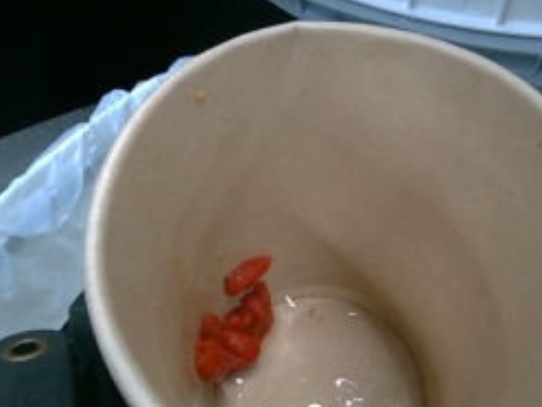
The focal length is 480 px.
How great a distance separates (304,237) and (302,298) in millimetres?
27

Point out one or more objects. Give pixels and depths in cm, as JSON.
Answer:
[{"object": "cup", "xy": [427, 180], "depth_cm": 11.9}]

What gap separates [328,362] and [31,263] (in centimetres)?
11.7

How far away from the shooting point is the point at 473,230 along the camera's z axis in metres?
0.11

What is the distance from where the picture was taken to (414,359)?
0.16 meters

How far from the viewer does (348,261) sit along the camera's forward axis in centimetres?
16.7

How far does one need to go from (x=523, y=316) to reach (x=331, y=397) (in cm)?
8.5

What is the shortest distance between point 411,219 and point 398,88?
0.145 feet

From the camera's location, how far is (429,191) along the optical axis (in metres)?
0.12

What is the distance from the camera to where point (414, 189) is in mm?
125

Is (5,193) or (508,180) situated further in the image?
(5,193)

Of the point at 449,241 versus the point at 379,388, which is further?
the point at 379,388

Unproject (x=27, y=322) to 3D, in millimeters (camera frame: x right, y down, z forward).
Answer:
(-97, 48, 189)

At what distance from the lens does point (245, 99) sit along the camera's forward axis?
0.10 meters

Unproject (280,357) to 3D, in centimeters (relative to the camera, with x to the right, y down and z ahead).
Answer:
(0.4, 5.4, 16.3)

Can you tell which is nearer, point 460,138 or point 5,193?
point 460,138

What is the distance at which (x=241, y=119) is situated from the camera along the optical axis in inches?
4.31

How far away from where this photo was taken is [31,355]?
0.214ft
